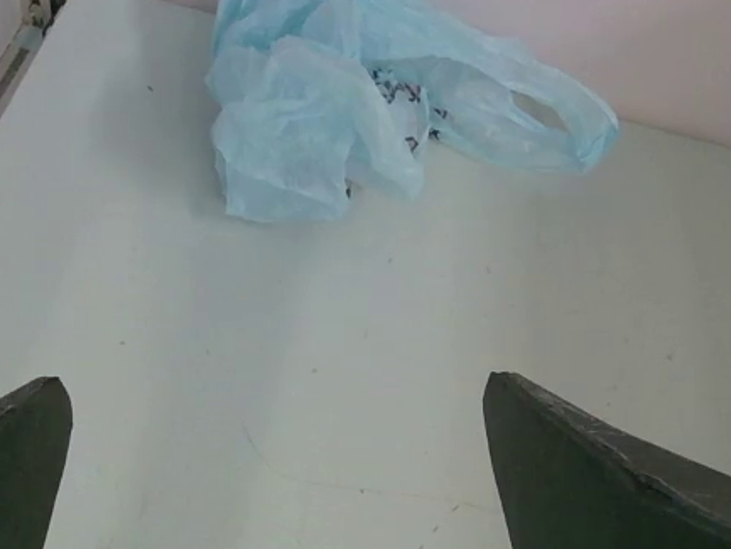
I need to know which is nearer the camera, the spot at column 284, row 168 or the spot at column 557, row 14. In the depth comparison of the spot at column 284, row 168 and the spot at column 557, row 14, the closer one is the spot at column 284, row 168.
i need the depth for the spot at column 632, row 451 The spot at column 632, row 451 lies at roughly 10.6 centimetres from the camera.
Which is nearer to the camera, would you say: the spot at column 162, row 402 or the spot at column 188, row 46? In the depth comparison of the spot at column 162, row 402 and the spot at column 188, row 46, the closer one is the spot at column 162, row 402.
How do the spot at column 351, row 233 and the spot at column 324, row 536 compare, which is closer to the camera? Between the spot at column 351, row 233 and the spot at column 324, row 536, the lens is nearest to the spot at column 324, row 536.
